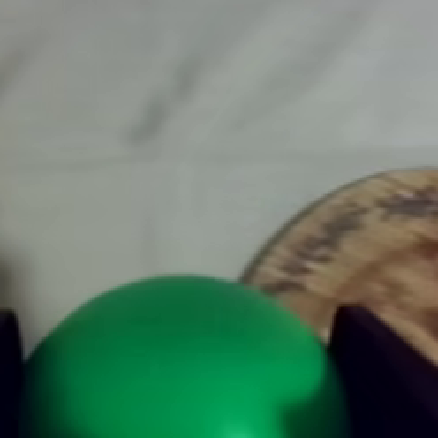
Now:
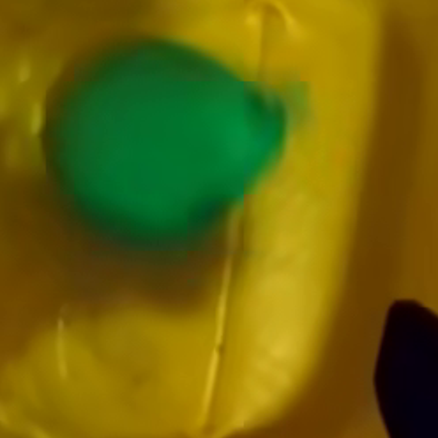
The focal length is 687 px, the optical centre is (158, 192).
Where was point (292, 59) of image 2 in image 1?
out of view
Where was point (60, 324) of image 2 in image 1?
out of view
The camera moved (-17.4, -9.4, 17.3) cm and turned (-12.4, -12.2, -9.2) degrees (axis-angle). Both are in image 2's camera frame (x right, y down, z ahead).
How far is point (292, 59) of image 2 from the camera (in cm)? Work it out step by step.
Match in image 1: out of view, so can't triangulate
Depth ≈ 25.8 cm
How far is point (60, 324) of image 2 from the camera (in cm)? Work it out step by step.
Match in image 1: out of view, so can't triangulate
Depth ≈ 26.3 cm
